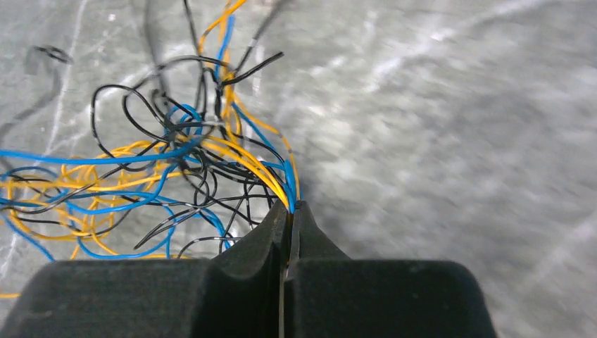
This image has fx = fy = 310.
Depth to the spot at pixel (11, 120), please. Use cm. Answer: 21.8 centimeters
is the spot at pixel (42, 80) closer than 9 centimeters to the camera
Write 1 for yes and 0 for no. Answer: 0
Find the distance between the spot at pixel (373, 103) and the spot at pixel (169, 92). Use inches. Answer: 4.6 inches
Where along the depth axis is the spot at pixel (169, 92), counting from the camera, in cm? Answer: 17.8 centimeters
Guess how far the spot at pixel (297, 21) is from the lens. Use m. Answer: 0.152 meters
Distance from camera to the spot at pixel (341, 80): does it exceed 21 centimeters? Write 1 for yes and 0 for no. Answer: 0
